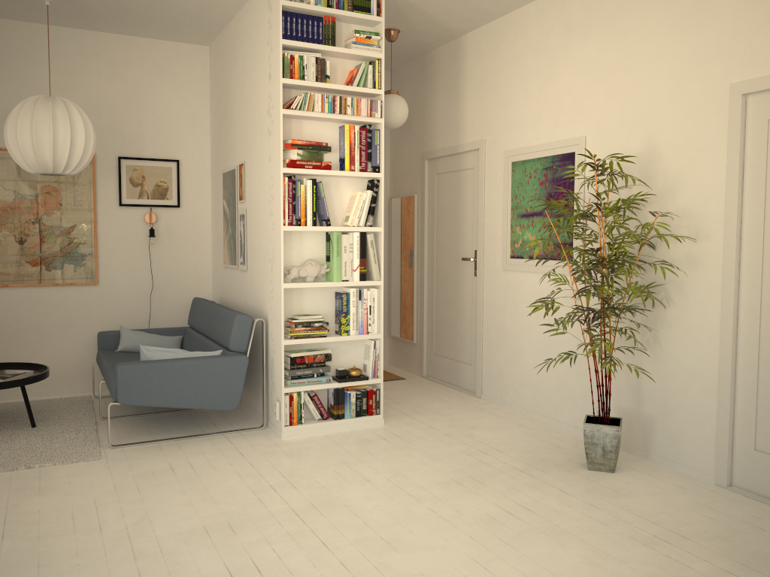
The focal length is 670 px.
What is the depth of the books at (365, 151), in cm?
445.5
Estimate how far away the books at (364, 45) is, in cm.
440.1
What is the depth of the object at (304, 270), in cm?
428.5
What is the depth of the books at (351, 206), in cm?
441.4
